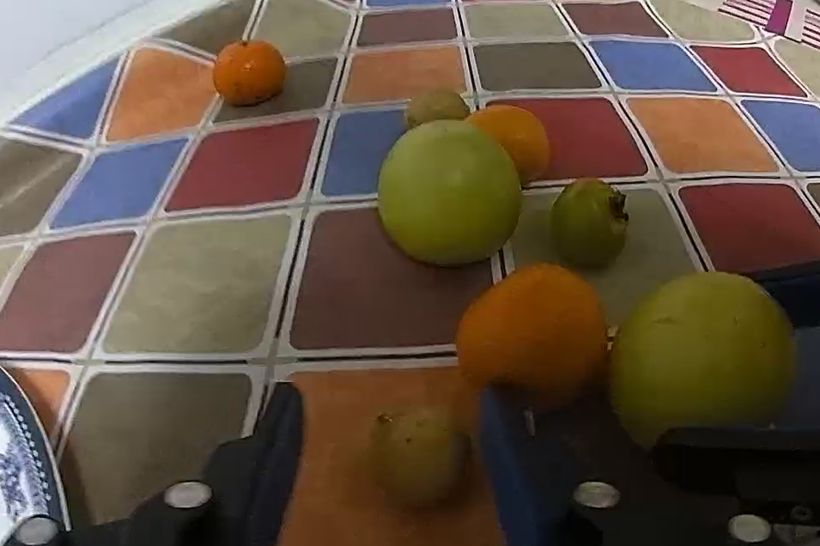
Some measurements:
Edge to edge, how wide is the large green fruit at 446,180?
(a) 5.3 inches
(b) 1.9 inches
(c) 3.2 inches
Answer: (b) 1.9 inches
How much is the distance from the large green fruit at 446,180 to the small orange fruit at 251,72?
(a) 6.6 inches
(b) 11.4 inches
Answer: (a) 6.6 inches
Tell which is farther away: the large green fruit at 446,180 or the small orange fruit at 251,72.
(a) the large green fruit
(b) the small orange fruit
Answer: (b) the small orange fruit
